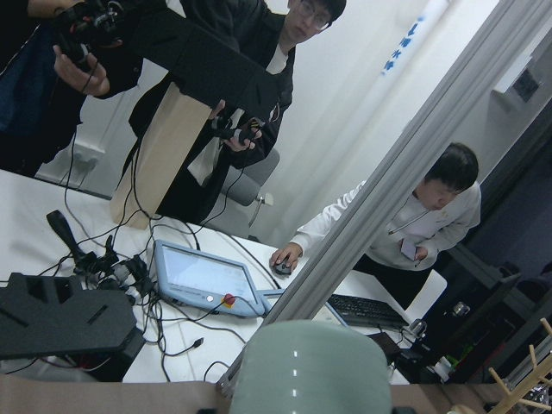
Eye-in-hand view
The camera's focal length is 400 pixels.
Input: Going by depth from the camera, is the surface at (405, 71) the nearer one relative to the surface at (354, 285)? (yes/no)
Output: No.
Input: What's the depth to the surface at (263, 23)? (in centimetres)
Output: 135 centimeters.
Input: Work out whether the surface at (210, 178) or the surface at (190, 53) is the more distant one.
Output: The surface at (210, 178).
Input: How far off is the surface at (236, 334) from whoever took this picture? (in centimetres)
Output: 98 centimeters.
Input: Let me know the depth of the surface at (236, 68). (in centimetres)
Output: 100 centimeters.
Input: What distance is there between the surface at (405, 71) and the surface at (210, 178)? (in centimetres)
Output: 164 centimeters.
